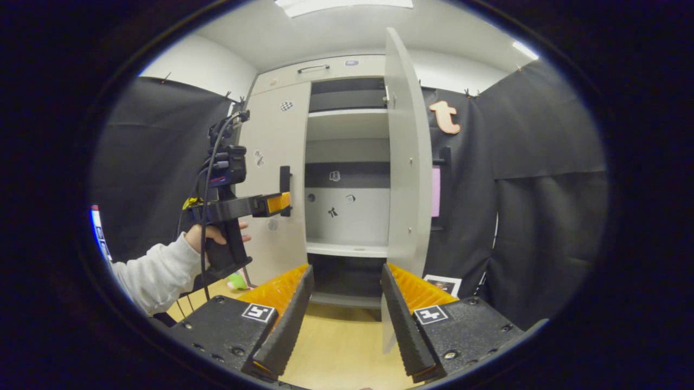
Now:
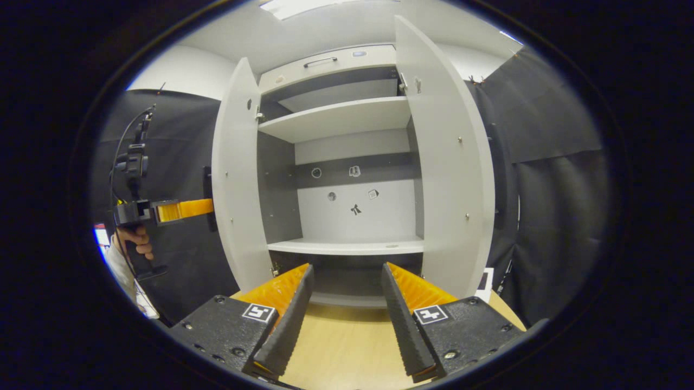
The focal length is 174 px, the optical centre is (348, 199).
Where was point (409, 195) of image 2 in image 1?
[384, 203]
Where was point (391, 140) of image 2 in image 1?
[374, 148]
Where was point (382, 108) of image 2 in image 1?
[364, 118]
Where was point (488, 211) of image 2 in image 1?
[424, 227]
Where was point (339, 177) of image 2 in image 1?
[320, 180]
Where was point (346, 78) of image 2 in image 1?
[336, 87]
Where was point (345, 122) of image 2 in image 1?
[329, 129]
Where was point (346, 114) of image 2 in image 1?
[330, 122]
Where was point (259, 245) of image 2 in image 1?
hidden
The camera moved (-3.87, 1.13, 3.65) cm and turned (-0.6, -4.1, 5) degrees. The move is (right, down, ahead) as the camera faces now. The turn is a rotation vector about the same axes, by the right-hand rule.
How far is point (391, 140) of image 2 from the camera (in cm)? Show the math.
In image 1: (374, 148)
Lens distortion: too large to triangulate
Depth by eye: about 60.2 cm
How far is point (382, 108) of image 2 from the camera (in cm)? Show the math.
In image 1: (364, 118)
Lens distortion: too large to triangulate
Depth by eye: about 41.2 cm
